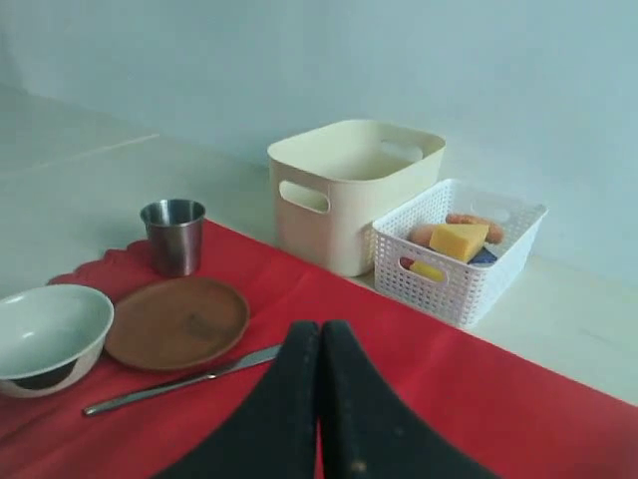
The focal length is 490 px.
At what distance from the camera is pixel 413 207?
25.38 inches

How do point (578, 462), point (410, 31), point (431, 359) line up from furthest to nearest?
point (410, 31) > point (431, 359) > point (578, 462)

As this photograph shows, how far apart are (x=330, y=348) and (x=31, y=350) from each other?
0.480 meters

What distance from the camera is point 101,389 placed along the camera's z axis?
45.1cm

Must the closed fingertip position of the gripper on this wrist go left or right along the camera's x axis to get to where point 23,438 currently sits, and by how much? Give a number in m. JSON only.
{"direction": "left", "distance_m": 0.239}

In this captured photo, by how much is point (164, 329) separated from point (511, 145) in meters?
0.496

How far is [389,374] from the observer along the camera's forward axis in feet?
1.558

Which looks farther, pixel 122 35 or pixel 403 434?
pixel 122 35

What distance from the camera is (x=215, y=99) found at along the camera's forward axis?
1.000m

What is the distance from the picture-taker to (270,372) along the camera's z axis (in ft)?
0.296

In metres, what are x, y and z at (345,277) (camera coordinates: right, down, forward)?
(0.037, 0.074, 0.634)

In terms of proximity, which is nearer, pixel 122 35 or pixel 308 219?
pixel 308 219

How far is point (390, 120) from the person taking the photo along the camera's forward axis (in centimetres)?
76.9

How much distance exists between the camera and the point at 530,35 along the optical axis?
601 mm

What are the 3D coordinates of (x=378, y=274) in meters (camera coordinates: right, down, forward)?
(0.075, 0.067, 0.602)

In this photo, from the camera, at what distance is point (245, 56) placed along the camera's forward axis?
2.968ft

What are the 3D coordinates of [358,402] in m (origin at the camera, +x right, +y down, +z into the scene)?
(0.007, 0.030, 0.080)

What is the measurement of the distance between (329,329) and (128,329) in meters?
0.459

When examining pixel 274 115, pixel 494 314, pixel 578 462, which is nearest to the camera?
pixel 578 462

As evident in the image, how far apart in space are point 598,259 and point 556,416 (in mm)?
300

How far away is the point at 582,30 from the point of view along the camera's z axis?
566mm

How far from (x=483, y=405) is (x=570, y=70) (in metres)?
0.403

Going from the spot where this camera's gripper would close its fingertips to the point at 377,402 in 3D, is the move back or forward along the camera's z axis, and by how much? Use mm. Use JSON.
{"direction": "back", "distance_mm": 39}

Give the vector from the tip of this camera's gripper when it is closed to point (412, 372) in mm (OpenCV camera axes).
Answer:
(90, 113, 357)

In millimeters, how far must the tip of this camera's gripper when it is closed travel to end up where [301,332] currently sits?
17

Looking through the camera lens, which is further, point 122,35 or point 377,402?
point 122,35

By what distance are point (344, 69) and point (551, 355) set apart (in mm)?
507
